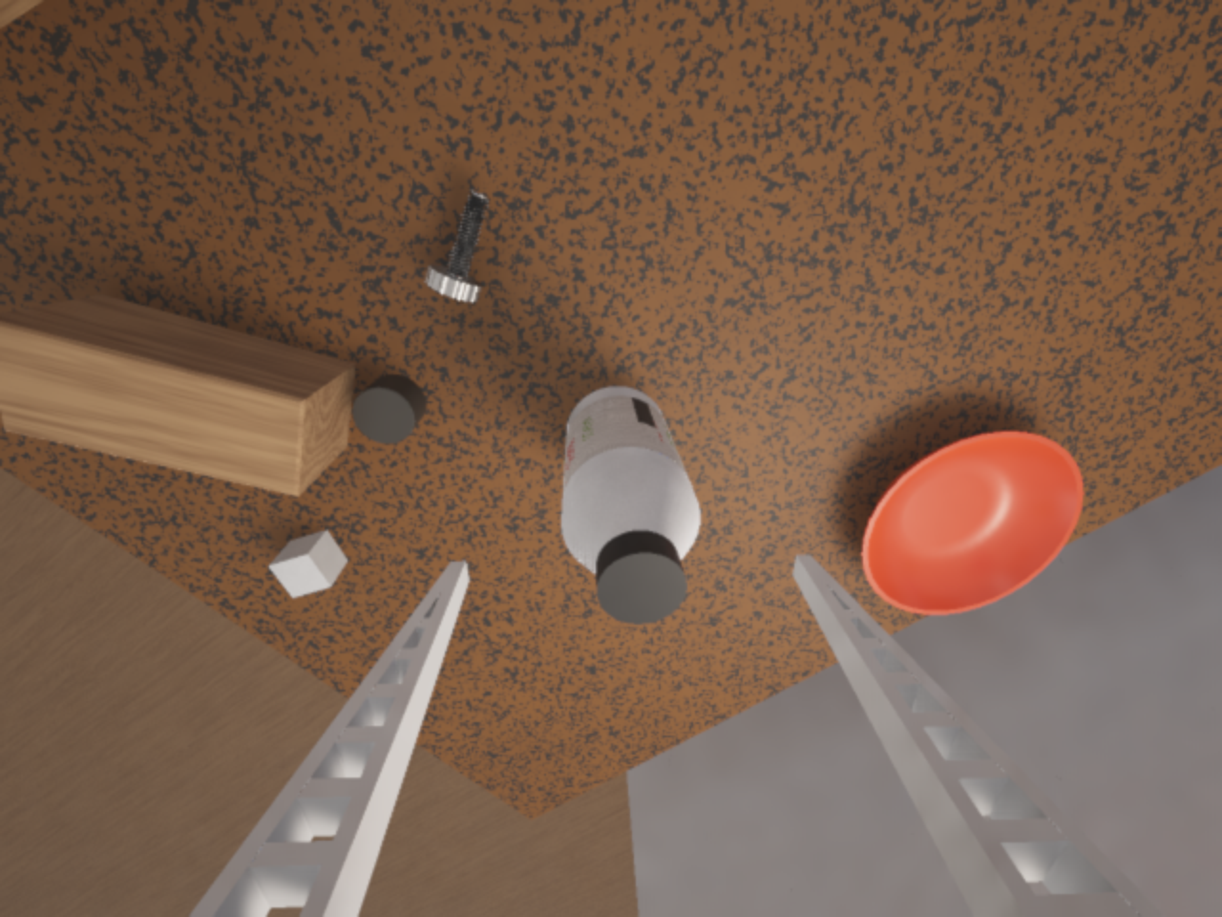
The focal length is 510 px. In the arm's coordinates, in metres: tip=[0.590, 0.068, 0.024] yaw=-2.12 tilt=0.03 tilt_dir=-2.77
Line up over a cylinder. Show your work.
Cylinder: at (388, 409)
Spot straight below the gripper: (625, 524)
Gap right in the picture: about -0.108 m
Gap up in the picture: about 0.011 m
Picture right, in the arm's axes = (cos(yaw), sin(yaw)) = (cos(-2.12), sin(-2.12)) = (-0.522, -0.853)
Picture up, in the arm's axes = (-sin(yaw), cos(yaw)) = (0.853, -0.522)
Move = gap right * picture right + gap up * picture up = -0.108 * (-0.522, -0.853) + 0.011 * (0.853, -0.522) = (0.066, 0.086) m
Goal = tip + move = (0.590, 0.068) + (0.066, 0.086) = (0.656, 0.154) m
Length of the move = sqrt(0.066^2 + 0.086^2) = 0.108 m
Lined up before the move (within 0.02 m)? 0.108 >= 0.02, so no
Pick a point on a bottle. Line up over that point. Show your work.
Bottle: at (627, 505)
Spot straight below the gripper: (625, 524)
Gap right in the picture: about 0.001 m
Gap up in the picture: about 0.004 m
Picture right, in the arm's axes = (cos(yaw), sin(yaw)) = (cos(-2.12), sin(-2.12)) = (-0.522, -0.853)
Picture up, in the arm's axes = (-sin(yaw), cos(yaw)) = (0.853, -0.522)
Move = gap right * picture right + gap up * picture up = 0.001 * (-0.522, -0.853) + 0.004 * (0.853, -0.522) = (0.003, -0.003) m
Goal = tip + move = (0.590, 0.068) + (0.003, -0.003) = (0.593, 0.065) m
Length of the move = sqrt(0.003^2 + (-0.003)^2) = 0.004 m
Lined up before the move (within 0.02 m)? 0.004 < 0.02, so yes
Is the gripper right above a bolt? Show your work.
Bolt: at (463, 253)
Spot straight below the gripper: (625, 524)
Gap right in the picture: about -0.065 m
Gap up in the picture: about 0.081 m
Picture right, in the arm's axes = (cos(yaw), sin(yaw)) = (cos(-2.12), sin(-2.12)) = (-0.522, -0.853)
Picture up, in the arm's axes = (-sin(yaw), cos(yaw)) = (0.853, -0.522)
Move = gap right * picture right + gap up * picture up = -0.065 * (-0.522, -0.853) + 0.081 * (0.853, -0.522) = (0.103, 0.013) m
Goal = tip + move = (0.590, 0.068) + (0.103, 0.013) = (0.693, 0.081) m
Length of the move = sqrt(0.103^2 + 0.013^2) = 0.104 m
Lined up (within 0.02 m)? 0.104 >= 0.02, so no
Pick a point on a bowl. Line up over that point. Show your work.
Bowl: at (972, 522)
Spot straight below the gripper: (625, 524)
Gap right in the picture: about 0.228 m
Gap up in the picture: about -0.079 m
Picture right, in the arm's axes = (cos(yaw), sin(yaw)) = (cos(-2.12), sin(-2.12)) = (-0.522, -0.853)
Picture up, in the arm's axes = (-sin(yaw), cos(yaw)) = (0.853, -0.522)
Move = gap right * picture right + gap up * picture up = 0.228 * (-0.522, -0.853) + (-0.079) * (0.853, -0.522) = (-0.186, -0.153) m
Goal = tip + move = (0.590, 0.068) + (-0.186, -0.153) = (0.404, -0.085) m
Length of the move = sqrt((-0.186)^2 + (-0.153)^2) = 0.241 m
Lined up before the move (within 0.02 m)? 0.241 >= 0.02, so no
